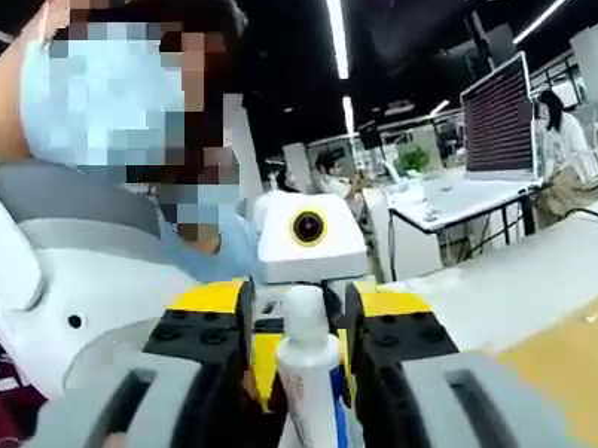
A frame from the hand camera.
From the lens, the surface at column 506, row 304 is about 36.2 cm away.
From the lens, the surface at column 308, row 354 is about 10.1 cm away.
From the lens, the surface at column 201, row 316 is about 9.1 cm away.
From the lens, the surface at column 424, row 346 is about 7.8 cm away.
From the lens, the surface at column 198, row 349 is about 7.6 cm away.
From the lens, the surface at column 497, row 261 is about 51.6 cm away.
